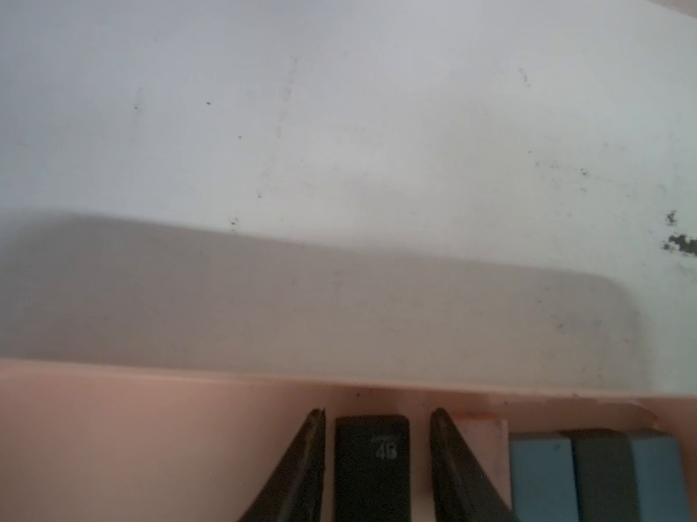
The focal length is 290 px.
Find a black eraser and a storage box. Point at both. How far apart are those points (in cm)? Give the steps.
Black eraser: pixel (372, 465), depth: about 8.9 cm
Storage box: pixel (144, 451), depth: about 9.1 cm
Gap across the image: about 7.1 cm
Depth gap = 9.1 - 8.9 = 0.2 cm
Distance = sqrt(gap across the image^2 + depth gap^2) = sqrt(7.1^2 + 0.2^2) = 7.1 cm
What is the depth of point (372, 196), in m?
0.12
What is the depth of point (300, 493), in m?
0.07
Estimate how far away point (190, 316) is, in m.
0.10
